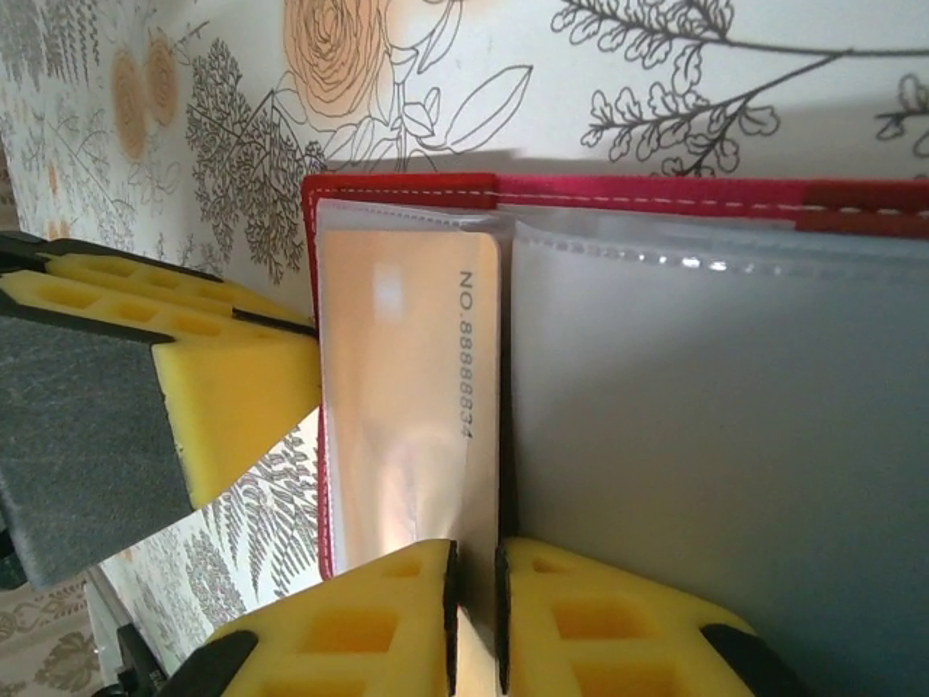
Input: lateral delta fingertips to the holder at <697, 204>
Use a full sentence.
Output: The horizontal offset in the image from the tool tip to the holder at <697, 204> is 25 millimeters to the right.
Input: The yellow credit card at <415, 392> left of the gripper?
Output: yes
Input: What is the projected distance from the fingertips to the yellow credit card at <415, 392> along the approach direction? Use a full sentence.
Output: In the pointing direction, the distance still to close between the jaws and the yellow credit card at <415, 392> is 15 millimeters.
